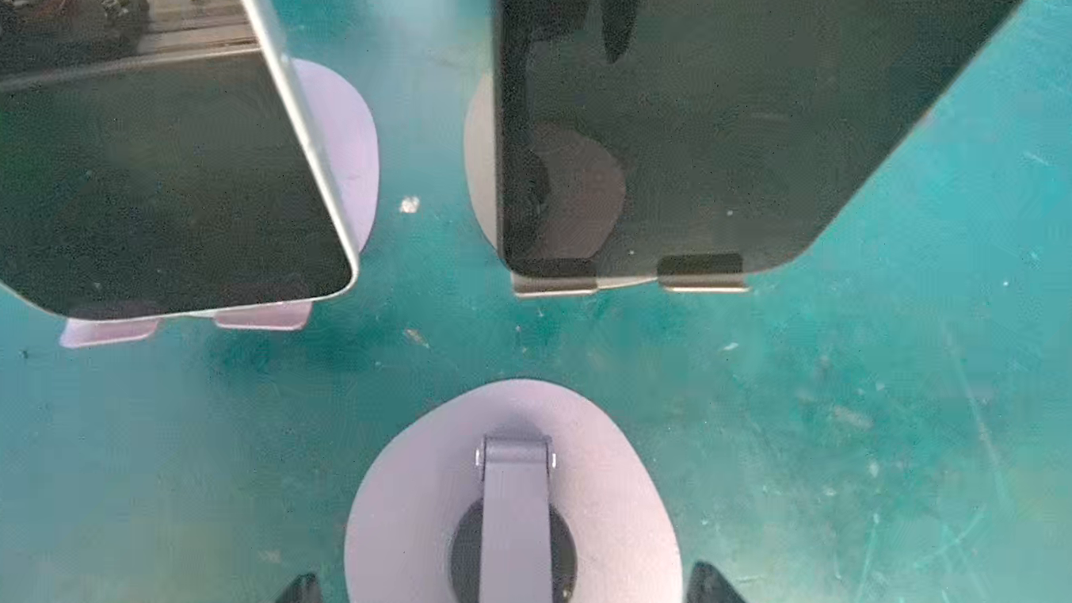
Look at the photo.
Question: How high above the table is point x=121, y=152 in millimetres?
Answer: 73 millimeters

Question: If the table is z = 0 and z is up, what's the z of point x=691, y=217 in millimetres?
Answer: 47 millimeters

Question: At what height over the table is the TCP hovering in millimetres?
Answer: 45 millimeters

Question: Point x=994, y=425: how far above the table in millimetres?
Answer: 0 millimeters

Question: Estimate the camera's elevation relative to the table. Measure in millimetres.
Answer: 149 millimeters

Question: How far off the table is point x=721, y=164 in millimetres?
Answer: 61 millimeters

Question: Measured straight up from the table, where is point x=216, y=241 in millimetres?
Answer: 52 millimeters

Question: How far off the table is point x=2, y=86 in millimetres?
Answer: 85 millimeters

